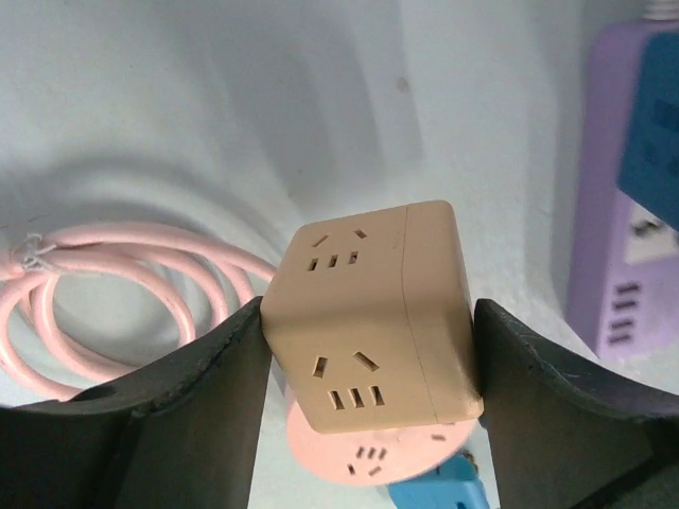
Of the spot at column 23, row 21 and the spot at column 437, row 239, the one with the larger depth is the spot at column 23, row 21.
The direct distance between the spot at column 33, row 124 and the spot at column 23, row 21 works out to 3.4cm.
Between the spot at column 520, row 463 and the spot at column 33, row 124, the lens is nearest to the spot at column 520, row 463.
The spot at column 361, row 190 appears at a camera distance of 19.9cm.
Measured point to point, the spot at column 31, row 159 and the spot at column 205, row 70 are 7.4cm apart.
